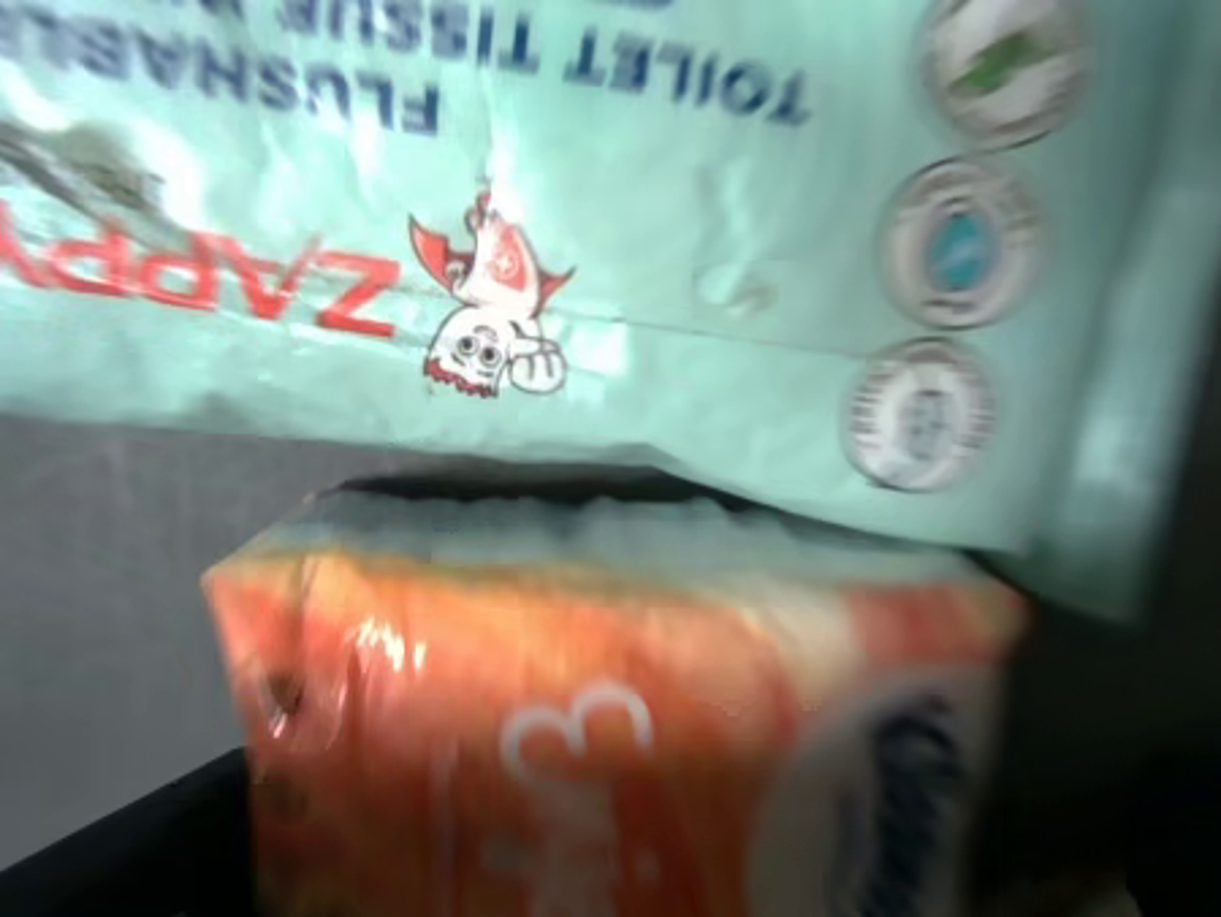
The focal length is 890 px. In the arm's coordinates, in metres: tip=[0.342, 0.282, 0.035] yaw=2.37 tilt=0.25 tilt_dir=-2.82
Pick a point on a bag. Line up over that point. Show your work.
Bag: pixel (617, 714)
Where the gripper would land: (689, 800)
Error right in the picture: about -0.008 m
Error up in the picture: about 0.019 m
Picture right, in the arm's axes = (cos(yaw), sin(yaw)) = (cos(2.37), sin(2.37)) = (-0.717, 0.697)
Picture up, in the arm's axes = (-sin(yaw), cos(yaw)) = (-0.697, -0.717)
Move = error right * picture right + error up * picture up = -0.008 * (-0.717, 0.697) + 0.019 * (-0.697, -0.717) = (-0.008, -0.019) m
Target = tip + move = (0.342, 0.282) + (-0.008, -0.019) = (0.334, 0.263) m
Distance to move = sqrt((-0.008)^2 + (-0.019)^2) = 0.021 m
Lined up to begin with (within 0.02 m)? 0.021 >= 0.02, so no
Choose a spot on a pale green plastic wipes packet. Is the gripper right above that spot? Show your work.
Pale green plastic wipes packet: pixel (790, 248)
Where the gripper would land: (689, 800)
Error right in the picture: about 0.007 m
Error up in the picture: about 0.057 m
Picture right, in the arm's axes = (cos(yaw), sin(yaw)) = (cos(2.37), sin(2.37)) = (-0.717, 0.697)
Picture up, in the arm's axes = (-sin(yaw), cos(yaw)) = (-0.697, -0.717)
Move = error right * picture right + error up * picture up = 0.007 * (-0.717, 0.697) + 0.057 * (-0.697, -0.717) = (-0.045, -0.036) m
Target = tip + move = (0.342, 0.282) + (-0.045, -0.036) = (0.297, 0.246) m
Distance to move = sqrt((-0.045)^2 + (-0.036)^2) = 0.058 m
Lined up (within 0.02 m)? 0.058 >= 0.02, so no
